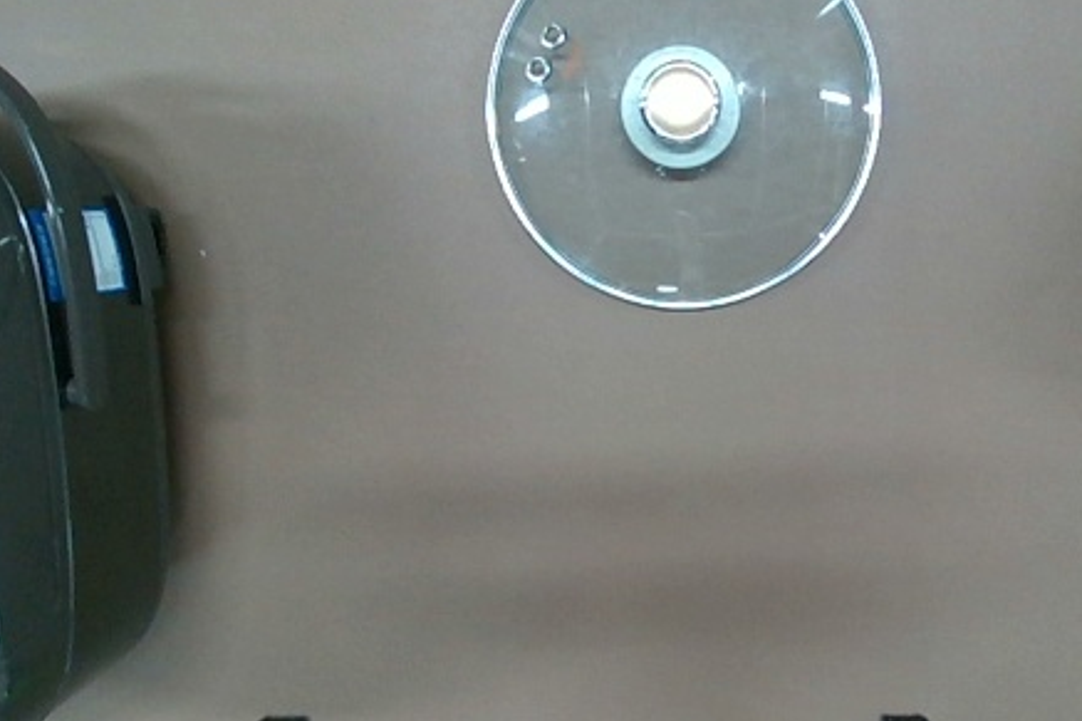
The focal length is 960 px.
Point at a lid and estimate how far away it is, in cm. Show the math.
Location: (687, 97)
Edge pixels: (489, 107), (880, 107)
Apparent span = 880 - 489 = 391 px
Real span ≈ 23.9 cm
Depth = focal length * real span / apparent span = 960 * 23.9 / 391 = 58.7 cm
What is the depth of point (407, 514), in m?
0.63
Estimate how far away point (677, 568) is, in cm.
63.0
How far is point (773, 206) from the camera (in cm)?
59.5
